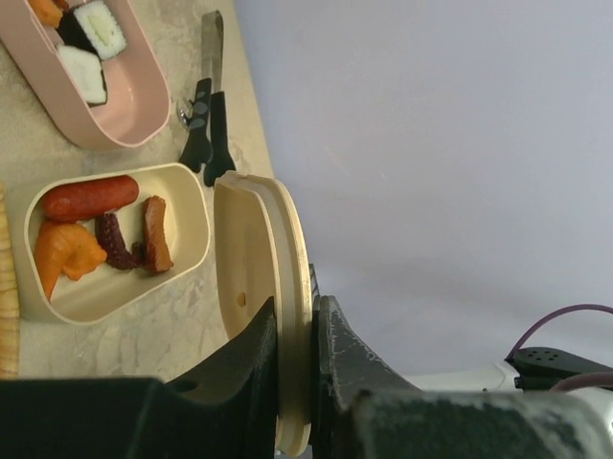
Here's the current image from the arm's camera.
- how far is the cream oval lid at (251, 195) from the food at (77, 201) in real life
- approximately 21 cm
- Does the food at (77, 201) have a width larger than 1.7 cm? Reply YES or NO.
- YES
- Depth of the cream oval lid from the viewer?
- approximately 14 cm
